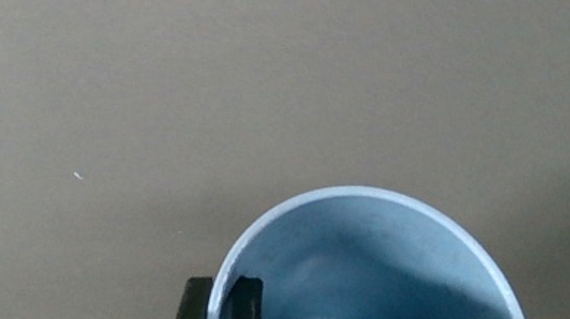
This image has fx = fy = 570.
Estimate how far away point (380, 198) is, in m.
0.163
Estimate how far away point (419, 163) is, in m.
0.313
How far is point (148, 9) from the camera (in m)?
0.368
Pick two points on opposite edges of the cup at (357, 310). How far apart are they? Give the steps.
Actual span: about 8.1 cm
Edge pixels: (209, 308), (522, 313)
Span in pixels = sqrt((522 - 209)^2 + (313 - 308)^2) = 313 px
